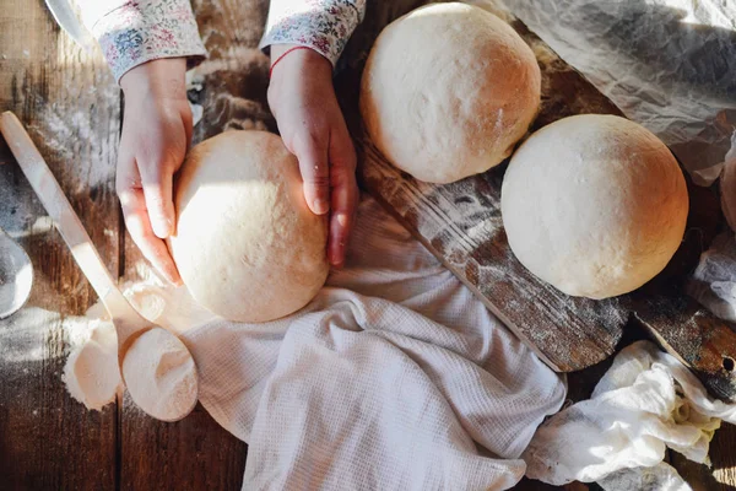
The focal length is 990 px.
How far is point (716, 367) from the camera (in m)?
0.85
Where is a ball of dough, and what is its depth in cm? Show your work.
Pixel: (594, 205)
Edges: (503, 181), (682, 230)
Size in the image = sqrt((682 - 503)^2 + (230 - 181)^2) = 186 px
True size: about 15.5 cm
Depth = focal length * true size / size in the image = 990 * 15.5 / 186 = 82.5 cm
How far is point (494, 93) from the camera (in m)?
0.84
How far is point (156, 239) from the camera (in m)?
0.87
